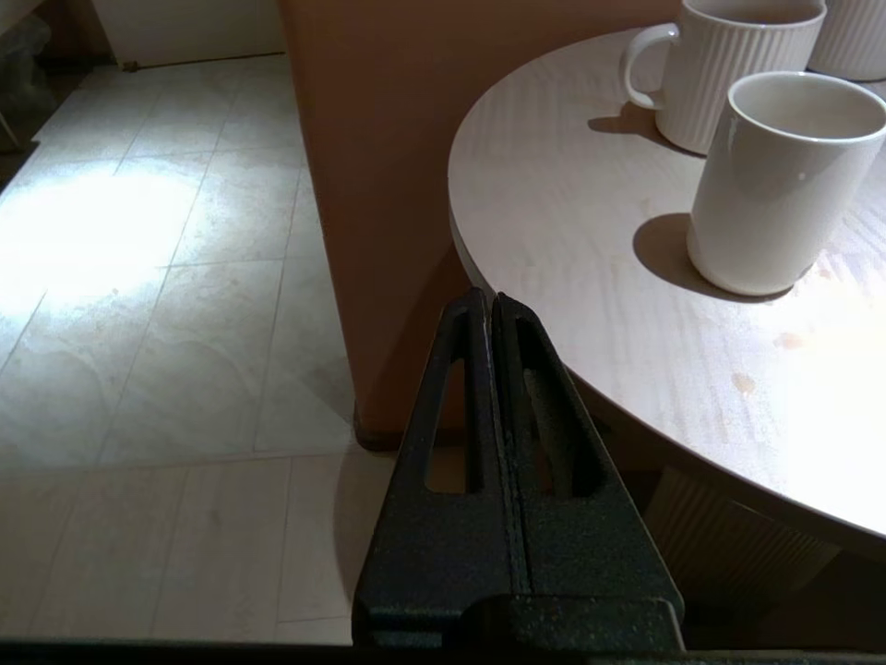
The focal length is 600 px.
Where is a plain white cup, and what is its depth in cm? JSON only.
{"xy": [768, 211], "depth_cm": 32.5}
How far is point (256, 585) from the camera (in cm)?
101.1
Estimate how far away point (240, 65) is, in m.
2.377
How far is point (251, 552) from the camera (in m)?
1.049
